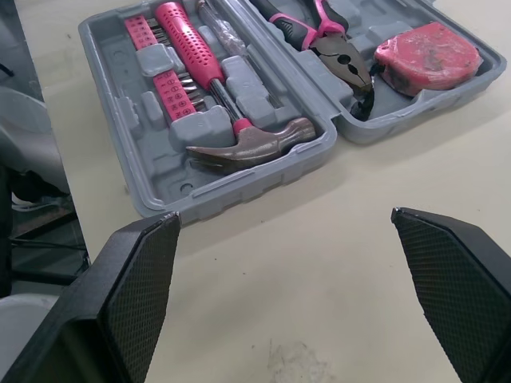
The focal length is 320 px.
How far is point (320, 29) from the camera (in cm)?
23.4
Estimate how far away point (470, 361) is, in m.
0.067
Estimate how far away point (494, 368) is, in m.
0.060
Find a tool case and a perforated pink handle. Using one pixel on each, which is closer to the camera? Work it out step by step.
Tool case: pixel (165, 181), depth ≈ 18.0 cm
Perforated pink handle: pixel (201, 63), depth ≈ 21.9 cm
Compare the depths: 18.0 < 21.9
Closer to the camera: tool case
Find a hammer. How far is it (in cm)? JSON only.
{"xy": [258, 147], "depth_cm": 18.1}
